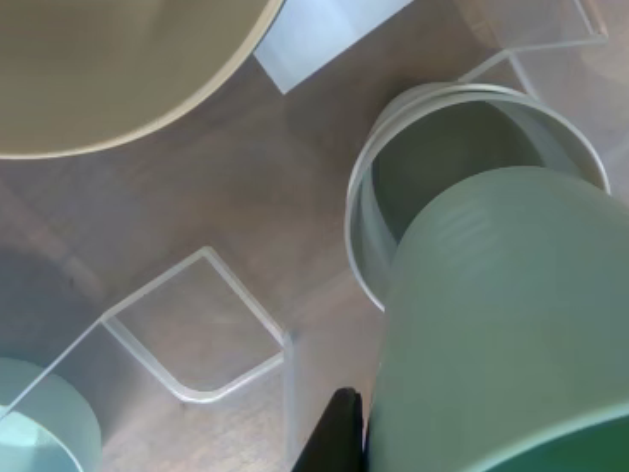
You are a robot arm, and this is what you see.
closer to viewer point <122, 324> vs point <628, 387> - point <628, 387>
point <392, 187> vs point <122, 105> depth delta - 5.3 centimetres
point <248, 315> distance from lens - 30.2 centimetres
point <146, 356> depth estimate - 31.5 centimetres
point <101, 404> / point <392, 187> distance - 20.7 centimetres
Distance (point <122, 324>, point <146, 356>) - 2.3 centimetres
